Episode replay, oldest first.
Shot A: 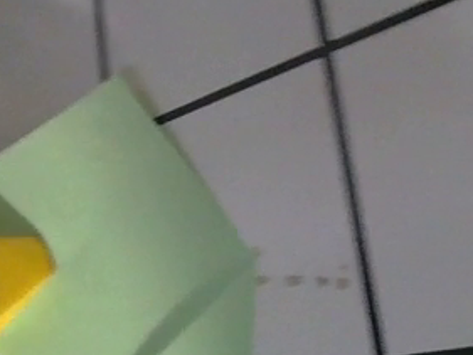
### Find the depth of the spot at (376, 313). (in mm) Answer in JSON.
{"estimate_mm": 193}

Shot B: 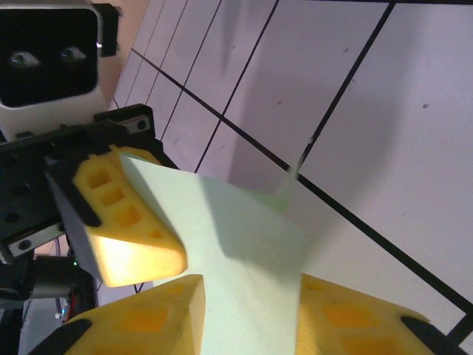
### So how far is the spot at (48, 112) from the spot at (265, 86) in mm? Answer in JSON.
{"estimate_mm": 135}

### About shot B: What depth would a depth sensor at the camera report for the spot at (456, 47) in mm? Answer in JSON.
{"estimate_mm": 117}

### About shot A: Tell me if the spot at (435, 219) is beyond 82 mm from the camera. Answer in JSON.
{"estimate": true}

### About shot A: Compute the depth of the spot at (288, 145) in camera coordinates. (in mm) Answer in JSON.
{"estimate_mm": 220}

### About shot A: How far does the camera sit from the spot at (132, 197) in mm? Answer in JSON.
{"estimate_mm": 246}

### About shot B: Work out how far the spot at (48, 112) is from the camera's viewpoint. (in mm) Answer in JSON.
{"estimate_mm": 143}

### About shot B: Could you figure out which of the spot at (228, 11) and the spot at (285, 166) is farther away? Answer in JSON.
{"estimate": "spot at (228, 11)"}

